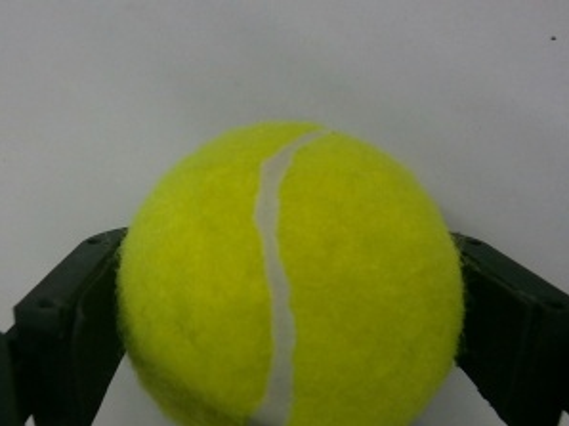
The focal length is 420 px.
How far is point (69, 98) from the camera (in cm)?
14.0
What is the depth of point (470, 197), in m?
0.125
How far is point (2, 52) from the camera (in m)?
0.146
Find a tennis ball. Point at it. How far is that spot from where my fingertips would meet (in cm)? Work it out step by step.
Where the fingertips would meet: pixel (276, 253), depth ≈ 11.2 cm
Tennis ball: pixel (291, 300), depth ≈ 6.0 cm
Forward = object depth − fingertip depth = 6.0 − 11.2 = -5.2 cm
Right of the fingertips ≈ -0.2 cm
Down from the fingertips ≈ 0.4 cm
Total distance = √(forward² + right² + down²) = √((-5.2)² + (-0.2)² + 0.4²) = 5.2 cm
